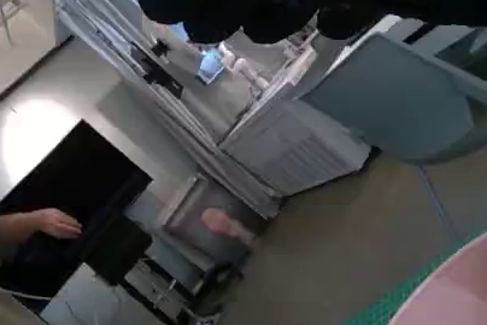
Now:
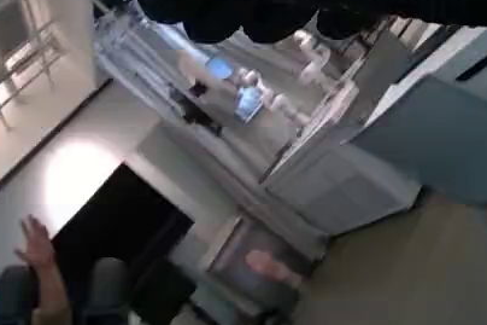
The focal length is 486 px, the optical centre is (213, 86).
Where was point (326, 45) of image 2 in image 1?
hidden
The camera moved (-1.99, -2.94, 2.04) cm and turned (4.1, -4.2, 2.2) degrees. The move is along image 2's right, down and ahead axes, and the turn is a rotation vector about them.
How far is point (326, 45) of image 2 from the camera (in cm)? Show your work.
Same point in image 1: hidden, so can't triangulate
Depth by eye ≈ 386.3 cm
